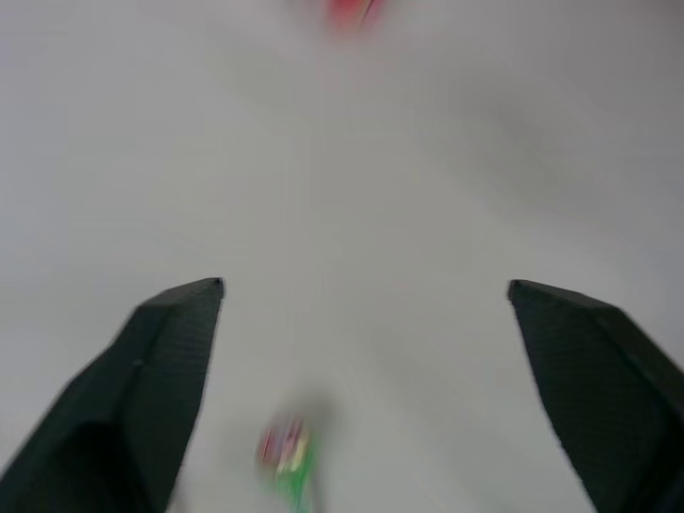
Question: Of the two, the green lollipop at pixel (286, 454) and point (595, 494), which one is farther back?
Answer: In terms of distance to the camera, between the green lollipop at pixel (286, 454) and point (595, 494) the larger belongs to the green lollipop at pixel (286, 454).

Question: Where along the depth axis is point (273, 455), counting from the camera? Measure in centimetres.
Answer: Along the camera's viewing axis, point (273, 455) is 16.4 cm out.

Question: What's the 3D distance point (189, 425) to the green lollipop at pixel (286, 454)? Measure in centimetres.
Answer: Going straight from point (189, 425) to the green lollipop at pixel (286, 454) covers 9.6 cm.

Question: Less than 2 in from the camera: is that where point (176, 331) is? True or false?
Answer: False.

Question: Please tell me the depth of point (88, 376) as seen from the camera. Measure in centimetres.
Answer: Point (88, 376) lies at roughly 6.2 cm from the camera.

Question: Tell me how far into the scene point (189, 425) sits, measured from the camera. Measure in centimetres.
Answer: Point (189, 425) appears at a camera distance of 8.0 cm.

